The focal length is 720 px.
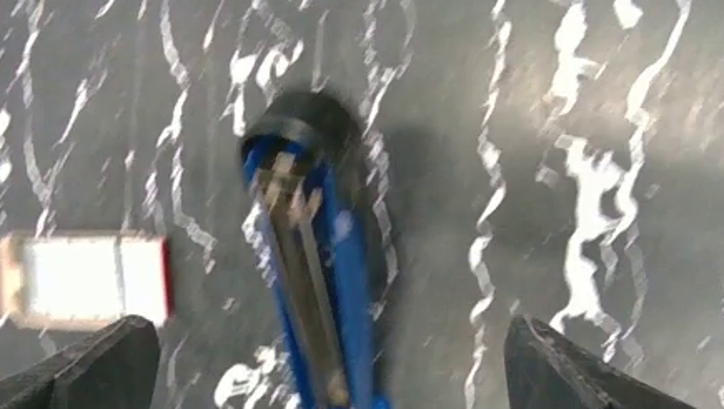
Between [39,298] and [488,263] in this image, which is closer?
[488,263]

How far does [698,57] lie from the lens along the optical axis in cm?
24.6

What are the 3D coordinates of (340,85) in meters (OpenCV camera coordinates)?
(-0.008, -0.046, 0.285)

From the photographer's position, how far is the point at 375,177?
28.4 centimetres

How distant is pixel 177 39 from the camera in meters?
0.30

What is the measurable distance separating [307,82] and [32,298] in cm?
16.5

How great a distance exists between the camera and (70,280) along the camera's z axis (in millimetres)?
323

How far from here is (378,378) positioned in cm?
29.0

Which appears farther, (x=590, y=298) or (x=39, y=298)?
(x=39, y=298)

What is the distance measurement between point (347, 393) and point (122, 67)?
171 millimetres

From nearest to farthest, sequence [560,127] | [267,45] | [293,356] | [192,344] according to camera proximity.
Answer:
[293,356] → [560,127] → [267,45] → [192,344]

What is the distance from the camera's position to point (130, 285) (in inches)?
12.37

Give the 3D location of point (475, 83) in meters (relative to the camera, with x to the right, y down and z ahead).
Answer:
(0.042, -0.044, 0.270)

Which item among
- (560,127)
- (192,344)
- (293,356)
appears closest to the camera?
(293,356)

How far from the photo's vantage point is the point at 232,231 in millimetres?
304

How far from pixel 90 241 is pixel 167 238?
3.6 centimetres

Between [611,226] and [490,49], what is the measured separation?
7.8 centimetres

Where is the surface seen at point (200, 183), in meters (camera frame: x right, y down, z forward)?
(-0.068, -0.008, 0.307)

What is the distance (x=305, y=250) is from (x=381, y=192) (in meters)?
0.09

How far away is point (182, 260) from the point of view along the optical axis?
31.3 centimetres

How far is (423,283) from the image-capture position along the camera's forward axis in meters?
0.28

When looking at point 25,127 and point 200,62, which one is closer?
point 200,62

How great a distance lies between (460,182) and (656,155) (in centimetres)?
7.0
